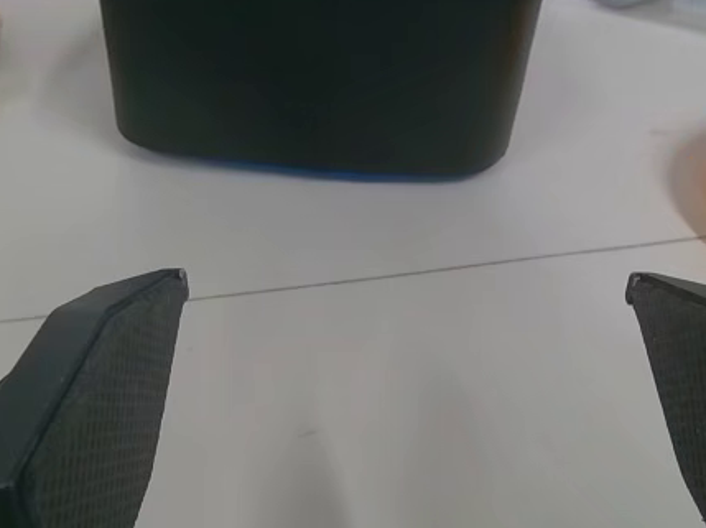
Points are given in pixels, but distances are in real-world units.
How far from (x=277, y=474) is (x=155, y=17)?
19.2 centimetres

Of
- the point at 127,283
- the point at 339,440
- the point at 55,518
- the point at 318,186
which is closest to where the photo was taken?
the point at 55,518

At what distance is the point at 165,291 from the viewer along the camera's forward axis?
0.096 metres

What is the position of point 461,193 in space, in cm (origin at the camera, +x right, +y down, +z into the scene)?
(5.0, -3.3, 29.9)

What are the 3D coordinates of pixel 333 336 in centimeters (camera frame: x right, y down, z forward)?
(-0.7, 2.4, 22.3)

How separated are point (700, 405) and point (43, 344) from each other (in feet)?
0.261

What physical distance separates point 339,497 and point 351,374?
4.5cm

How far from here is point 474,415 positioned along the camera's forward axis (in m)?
0.198

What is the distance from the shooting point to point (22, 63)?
38.4cm

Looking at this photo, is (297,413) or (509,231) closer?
(297,413)

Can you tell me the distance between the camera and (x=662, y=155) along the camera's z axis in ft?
1.103

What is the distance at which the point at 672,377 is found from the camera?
90 mm

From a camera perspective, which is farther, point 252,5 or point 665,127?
point 665,127

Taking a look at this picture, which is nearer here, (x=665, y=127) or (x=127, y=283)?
(x=127, y=283)

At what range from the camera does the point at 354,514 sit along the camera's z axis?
0.558ft

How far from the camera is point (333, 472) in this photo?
18.0 cm

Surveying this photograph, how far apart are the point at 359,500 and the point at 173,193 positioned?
0.557 ft

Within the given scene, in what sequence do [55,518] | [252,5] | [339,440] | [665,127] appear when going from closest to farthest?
[55,518] → [339,440] → [252,5] → [665,127]

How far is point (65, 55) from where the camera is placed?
39.6 cm

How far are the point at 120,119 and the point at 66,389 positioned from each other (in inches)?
10.63

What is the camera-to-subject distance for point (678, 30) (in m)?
0.501

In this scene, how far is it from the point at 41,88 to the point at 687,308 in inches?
14.37

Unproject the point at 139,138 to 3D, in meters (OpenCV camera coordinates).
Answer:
(-0.102, -0.060, 0.308)
